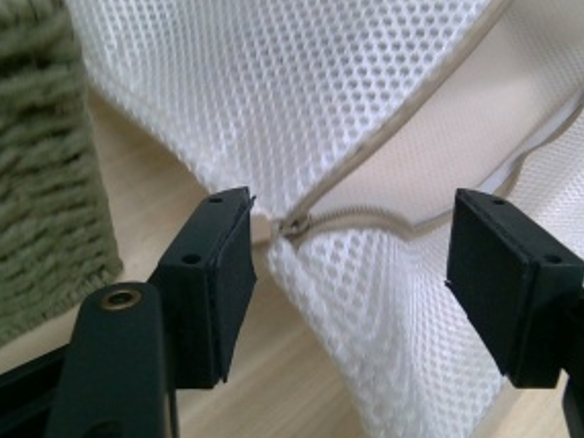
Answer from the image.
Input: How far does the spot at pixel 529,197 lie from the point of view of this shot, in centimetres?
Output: It's roughly 23.7 centimetres from the lens.
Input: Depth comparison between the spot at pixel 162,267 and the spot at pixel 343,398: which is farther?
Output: The more distant is the spot at pixel 343,398.
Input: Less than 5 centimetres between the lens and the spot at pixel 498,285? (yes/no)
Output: No.
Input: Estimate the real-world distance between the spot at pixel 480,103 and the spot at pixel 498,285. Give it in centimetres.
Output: About 22.0 centimetres apart.
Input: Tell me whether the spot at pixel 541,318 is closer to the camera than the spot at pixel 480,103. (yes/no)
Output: Yes.
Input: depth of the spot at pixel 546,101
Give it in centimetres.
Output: It's roughly 28.1 centimetres from the lens.
